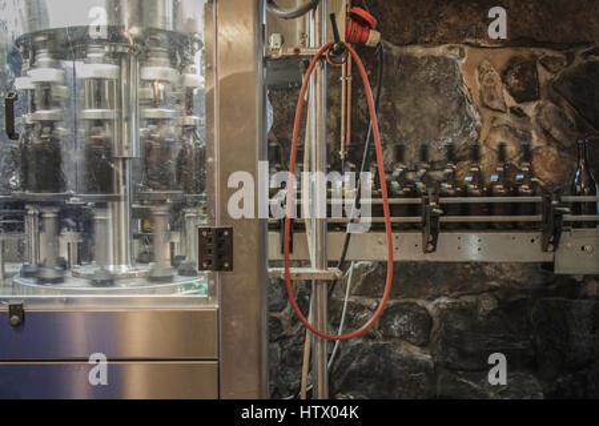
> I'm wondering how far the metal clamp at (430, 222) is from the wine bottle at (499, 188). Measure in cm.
43.5
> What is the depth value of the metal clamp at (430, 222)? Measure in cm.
195.4
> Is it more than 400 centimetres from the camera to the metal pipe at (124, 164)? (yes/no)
No.
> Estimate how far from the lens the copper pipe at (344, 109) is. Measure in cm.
247.6
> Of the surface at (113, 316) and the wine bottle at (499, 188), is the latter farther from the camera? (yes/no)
Yes.
